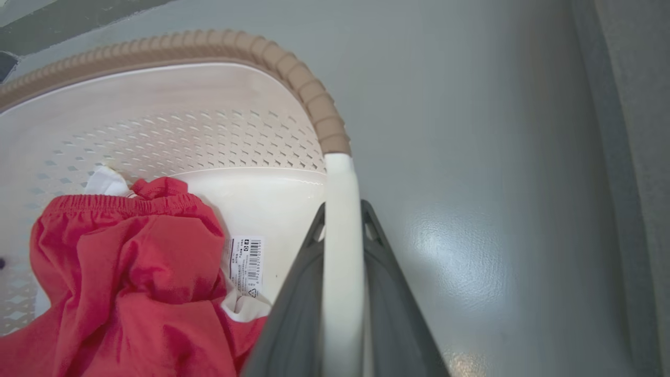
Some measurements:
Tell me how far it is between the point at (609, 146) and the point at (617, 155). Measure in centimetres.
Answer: 1.3
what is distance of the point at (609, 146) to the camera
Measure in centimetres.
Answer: 19.2
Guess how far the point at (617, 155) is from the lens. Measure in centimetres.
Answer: 18.3
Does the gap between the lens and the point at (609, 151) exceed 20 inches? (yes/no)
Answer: no
